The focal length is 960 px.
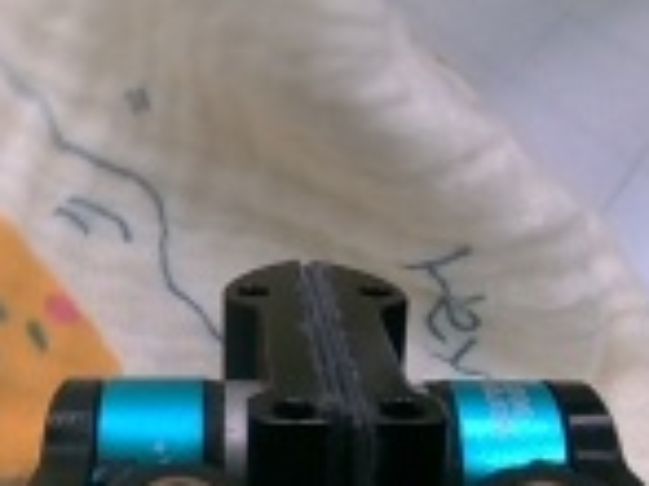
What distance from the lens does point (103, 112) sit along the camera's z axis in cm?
13.4

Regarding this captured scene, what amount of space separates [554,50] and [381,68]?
4.8 cm

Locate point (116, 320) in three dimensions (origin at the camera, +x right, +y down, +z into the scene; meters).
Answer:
(-0.025, 0.009, 0.114)

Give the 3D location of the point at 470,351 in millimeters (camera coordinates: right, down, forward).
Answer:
(19, 14, 129)

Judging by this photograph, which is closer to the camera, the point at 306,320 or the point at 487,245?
the point at 306,320

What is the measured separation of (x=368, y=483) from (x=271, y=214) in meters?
0.061

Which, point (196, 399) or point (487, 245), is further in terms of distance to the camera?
point (487, 245)

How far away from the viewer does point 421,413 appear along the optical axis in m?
0.080

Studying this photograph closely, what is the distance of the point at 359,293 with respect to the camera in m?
0.101

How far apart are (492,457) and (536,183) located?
63mm

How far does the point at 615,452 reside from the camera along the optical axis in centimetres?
8.3

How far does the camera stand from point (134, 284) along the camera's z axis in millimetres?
118

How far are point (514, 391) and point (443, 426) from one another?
0.034 ft

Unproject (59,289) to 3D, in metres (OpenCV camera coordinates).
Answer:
(-0.032, 0.006, 0.114)

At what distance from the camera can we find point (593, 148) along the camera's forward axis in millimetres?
162

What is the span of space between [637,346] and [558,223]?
0.019 meters

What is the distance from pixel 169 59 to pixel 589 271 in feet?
0.212

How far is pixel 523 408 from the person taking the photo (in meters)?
0.083

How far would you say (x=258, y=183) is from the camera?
13.3 centimetres

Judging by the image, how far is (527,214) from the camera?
0.433 ft
